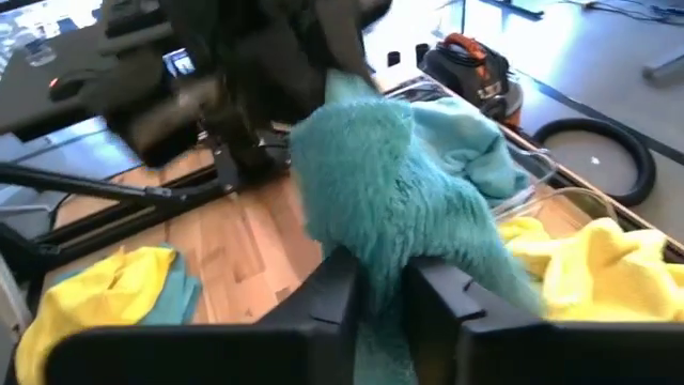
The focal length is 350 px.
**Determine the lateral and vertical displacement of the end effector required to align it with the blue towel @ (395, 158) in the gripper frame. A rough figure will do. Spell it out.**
right zero centimetres, then up three centimetres

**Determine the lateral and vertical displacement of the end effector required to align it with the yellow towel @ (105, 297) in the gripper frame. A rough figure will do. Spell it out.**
left twenty-nine centimetres, then down nineteen centimetres

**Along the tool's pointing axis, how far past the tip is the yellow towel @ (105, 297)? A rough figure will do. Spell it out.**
twenty-three centimetres

